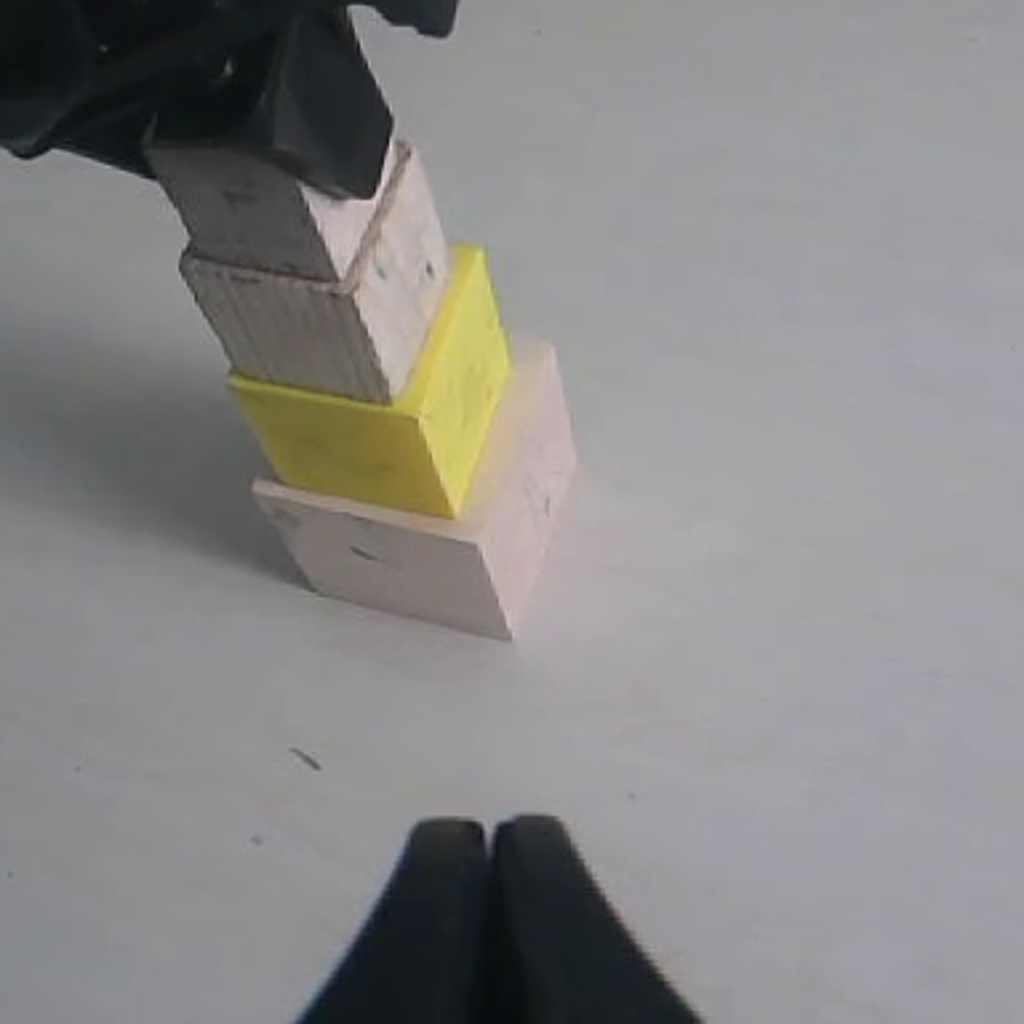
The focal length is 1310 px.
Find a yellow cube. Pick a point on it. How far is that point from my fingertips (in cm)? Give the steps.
Where the fingertips would meet: at (489, 919), depth ~ 12.0 cm
Yellow cube: at (404, 454), depth ~ 37.9 cm
Forward = object depth - fingertip depth = 37.9 - 12.0 = 25.9 cm
Right of the fingertips ~ -2.1 cm
Down from the fingertips ~ -6.1 cm
Total distance = sqrt(forward**2 + right**2 + down**2) = sqrt(25.9**2 + (-2.1)**2 + (-6.1)**2) = 26.7 cm
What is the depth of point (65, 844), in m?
0.47
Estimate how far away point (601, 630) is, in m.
0.47
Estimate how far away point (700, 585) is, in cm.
47.0
